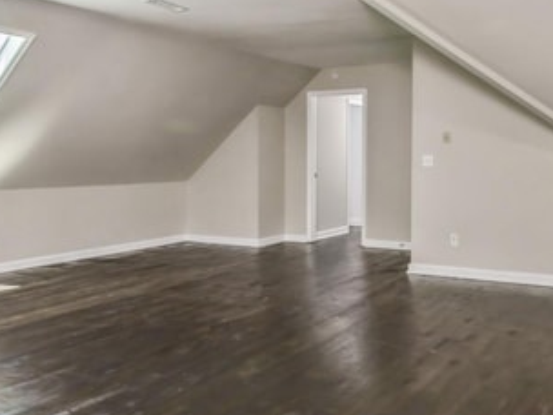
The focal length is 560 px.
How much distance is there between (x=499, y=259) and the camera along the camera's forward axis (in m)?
4.96

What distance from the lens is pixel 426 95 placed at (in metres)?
5.17

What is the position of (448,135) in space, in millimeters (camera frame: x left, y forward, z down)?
(-1632, 5097, -679)

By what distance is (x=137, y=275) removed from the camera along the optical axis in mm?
6029

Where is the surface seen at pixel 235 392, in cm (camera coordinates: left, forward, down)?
(17, 300, 91)

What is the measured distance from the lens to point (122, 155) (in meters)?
6.86

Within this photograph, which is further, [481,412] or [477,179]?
[477,179]

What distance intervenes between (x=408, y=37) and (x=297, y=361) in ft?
10.8

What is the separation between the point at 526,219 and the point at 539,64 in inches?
60.3

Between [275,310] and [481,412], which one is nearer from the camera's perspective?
[481,412]

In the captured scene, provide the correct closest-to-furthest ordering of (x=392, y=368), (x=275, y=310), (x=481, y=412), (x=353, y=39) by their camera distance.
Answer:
1. (x=481, y=412)
2. (x=392, y=368)
3. (x=275, y=310)
4. (x=353, y=39)

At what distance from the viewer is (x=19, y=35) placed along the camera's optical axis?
188 inches

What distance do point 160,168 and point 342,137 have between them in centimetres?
253

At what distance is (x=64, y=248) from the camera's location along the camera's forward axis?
6.87m

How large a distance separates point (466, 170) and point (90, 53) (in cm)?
350

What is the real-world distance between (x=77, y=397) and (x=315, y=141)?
16.6 feet

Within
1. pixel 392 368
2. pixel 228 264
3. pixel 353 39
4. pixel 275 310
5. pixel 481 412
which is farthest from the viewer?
pixel 228 264

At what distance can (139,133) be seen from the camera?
21.8 feet

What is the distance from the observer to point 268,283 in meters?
5.38

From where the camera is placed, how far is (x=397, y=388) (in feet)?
9.40

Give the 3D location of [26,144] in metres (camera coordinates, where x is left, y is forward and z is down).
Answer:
(2.28, 5.91, -0.62)

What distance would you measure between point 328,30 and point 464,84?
136cm
